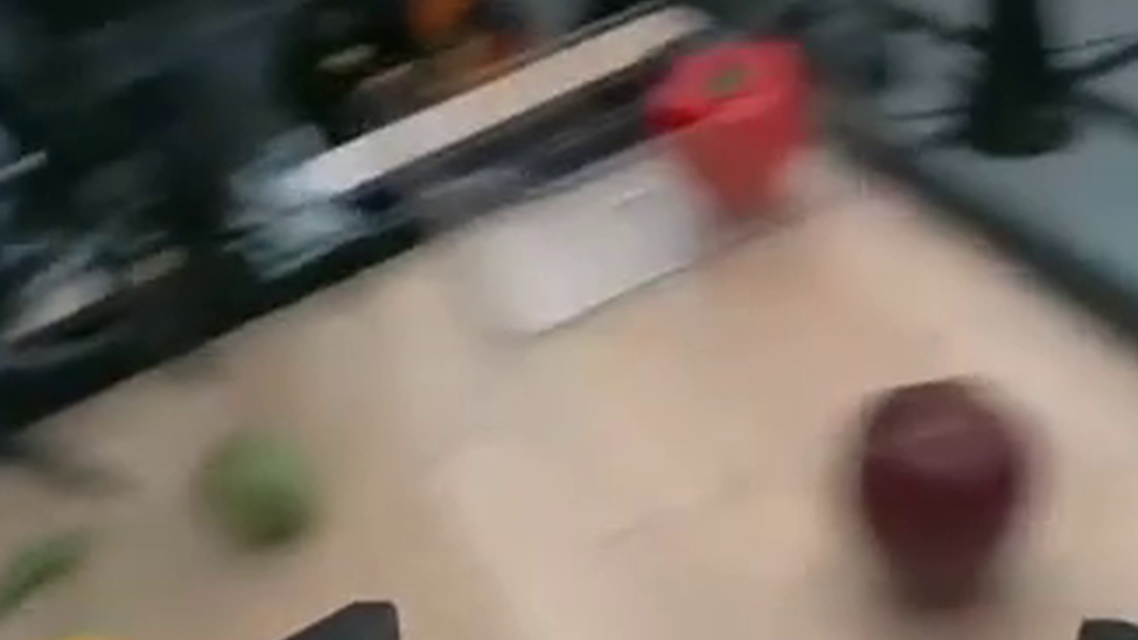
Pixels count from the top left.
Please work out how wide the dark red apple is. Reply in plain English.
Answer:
Approximately 5.7 cm.
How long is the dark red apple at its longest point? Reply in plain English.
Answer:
That's around 8.1 cm.
